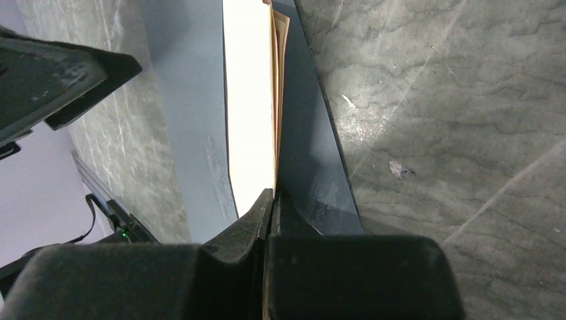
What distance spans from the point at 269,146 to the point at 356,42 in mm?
65

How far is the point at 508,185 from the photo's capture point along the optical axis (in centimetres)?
8.1

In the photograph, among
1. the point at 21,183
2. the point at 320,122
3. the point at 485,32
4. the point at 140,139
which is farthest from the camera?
the point at 21,183

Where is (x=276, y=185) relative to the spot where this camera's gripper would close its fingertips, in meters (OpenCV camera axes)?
(0.000, -0.005, 0.001)

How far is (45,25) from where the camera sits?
1.242ft

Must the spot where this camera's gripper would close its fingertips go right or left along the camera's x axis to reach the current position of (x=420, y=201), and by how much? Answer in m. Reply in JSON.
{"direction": "right", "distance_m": 0.052}

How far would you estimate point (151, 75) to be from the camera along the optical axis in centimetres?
21.3

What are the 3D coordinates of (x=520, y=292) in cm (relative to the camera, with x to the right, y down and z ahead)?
(7.3, 4.2, 9.0)

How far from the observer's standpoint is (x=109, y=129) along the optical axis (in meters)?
0.345

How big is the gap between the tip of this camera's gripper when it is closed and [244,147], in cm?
3.2

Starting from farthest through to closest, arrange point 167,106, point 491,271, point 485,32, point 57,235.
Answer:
point 57,235 > point 167,106 > point 491,271 > point 485,32

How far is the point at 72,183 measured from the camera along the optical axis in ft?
2.007

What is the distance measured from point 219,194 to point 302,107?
11.0cm

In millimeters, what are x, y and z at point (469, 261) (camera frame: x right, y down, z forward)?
(61, 35, 97)

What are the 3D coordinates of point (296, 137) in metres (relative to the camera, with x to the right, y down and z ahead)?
(0.004, -0.010, 0.131)

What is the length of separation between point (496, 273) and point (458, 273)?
0.012 meters

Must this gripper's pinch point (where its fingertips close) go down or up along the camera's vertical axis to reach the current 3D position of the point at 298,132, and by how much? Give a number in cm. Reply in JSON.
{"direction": "up", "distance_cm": 3.0}

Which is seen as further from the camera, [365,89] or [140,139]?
[140,139]

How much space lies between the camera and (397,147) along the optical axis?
10.0 cm

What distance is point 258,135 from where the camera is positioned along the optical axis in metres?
0.146

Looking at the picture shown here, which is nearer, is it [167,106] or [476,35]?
[476,35]

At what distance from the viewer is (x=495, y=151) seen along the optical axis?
0.265 ft

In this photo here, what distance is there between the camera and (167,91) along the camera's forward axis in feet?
0.675

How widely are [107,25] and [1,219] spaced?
1.786 ft

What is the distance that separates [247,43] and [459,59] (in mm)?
84

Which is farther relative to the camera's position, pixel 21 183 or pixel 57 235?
pixel 57 235

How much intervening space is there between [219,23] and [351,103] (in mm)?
79
